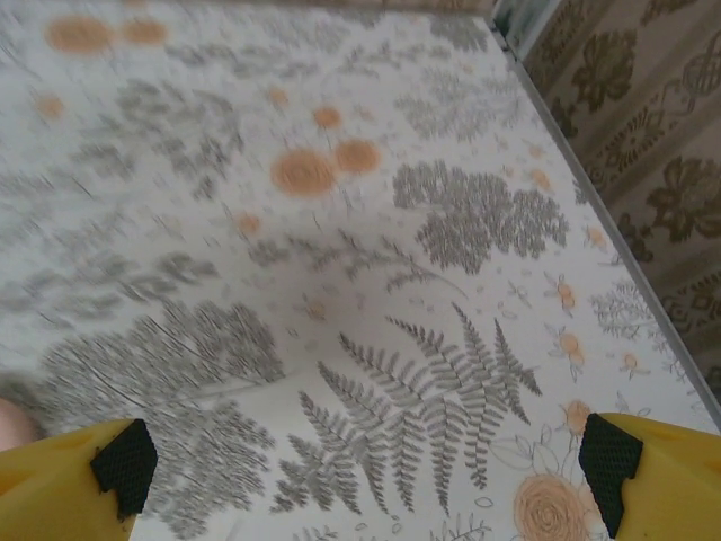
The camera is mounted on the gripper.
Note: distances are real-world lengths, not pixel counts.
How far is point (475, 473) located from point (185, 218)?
Somewhere around 0.21 metres.
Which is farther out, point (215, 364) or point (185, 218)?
Farther: point (185, 218)
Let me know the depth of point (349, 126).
The depth is 0.31 metres.
